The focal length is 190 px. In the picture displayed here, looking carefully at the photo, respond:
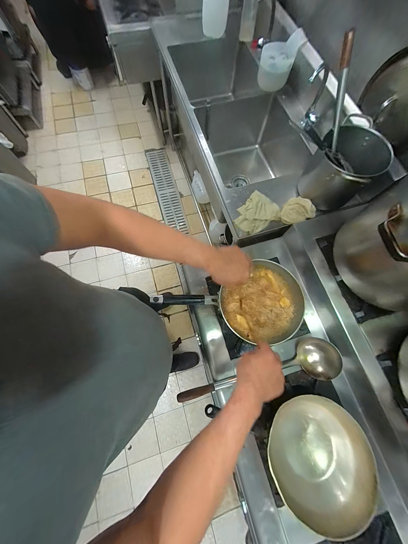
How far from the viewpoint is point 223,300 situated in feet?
2.292

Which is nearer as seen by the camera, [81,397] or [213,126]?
[81,397]

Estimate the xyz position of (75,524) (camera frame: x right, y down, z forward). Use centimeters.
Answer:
(-12.9, 25.4, 19.1)

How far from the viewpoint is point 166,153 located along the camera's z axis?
2319 mm

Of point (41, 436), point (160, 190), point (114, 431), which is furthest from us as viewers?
point (160, 190)

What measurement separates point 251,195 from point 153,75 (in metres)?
1.706

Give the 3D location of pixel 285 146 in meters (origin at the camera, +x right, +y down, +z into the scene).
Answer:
(0.626, -0.965, 1.466)

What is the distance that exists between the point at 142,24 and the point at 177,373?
9.007 feet

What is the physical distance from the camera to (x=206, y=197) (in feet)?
5.869

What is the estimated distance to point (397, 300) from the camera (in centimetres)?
54.7

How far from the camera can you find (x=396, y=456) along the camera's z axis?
0.602 m

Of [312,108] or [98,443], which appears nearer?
[98,443]

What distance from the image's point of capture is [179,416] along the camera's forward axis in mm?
1431

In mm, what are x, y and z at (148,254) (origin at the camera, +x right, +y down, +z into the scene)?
(-124, -39, 424)

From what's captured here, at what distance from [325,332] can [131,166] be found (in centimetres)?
260.1

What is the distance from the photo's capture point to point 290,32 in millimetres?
1030

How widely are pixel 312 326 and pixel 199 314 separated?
460 mm

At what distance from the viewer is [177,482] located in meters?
0.313

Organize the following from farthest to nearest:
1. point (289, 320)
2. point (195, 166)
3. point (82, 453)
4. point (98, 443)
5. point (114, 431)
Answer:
point (195, 166), point (289, 320), point (114, 431), point (98, 443), point (82, 453)

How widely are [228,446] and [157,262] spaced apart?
5.113ft

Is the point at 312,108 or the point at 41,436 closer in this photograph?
the point at 41,436

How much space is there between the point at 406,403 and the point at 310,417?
26.9 cm

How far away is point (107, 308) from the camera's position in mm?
302
